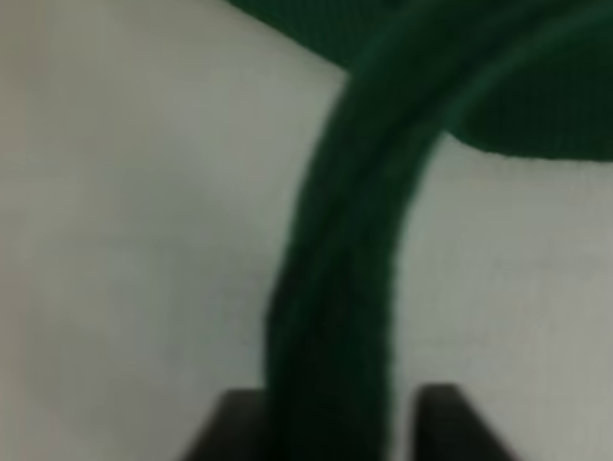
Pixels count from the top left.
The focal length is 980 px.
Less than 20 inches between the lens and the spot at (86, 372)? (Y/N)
Y.
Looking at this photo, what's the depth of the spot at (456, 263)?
About 10.4 inches.
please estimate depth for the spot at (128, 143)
About 10.0 inches.
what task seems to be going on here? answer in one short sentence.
the gripper seems to be handling a piece of green fabric.
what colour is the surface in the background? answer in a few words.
pale grey or off-white
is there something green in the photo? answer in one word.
yes
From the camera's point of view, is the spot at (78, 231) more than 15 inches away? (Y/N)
N.
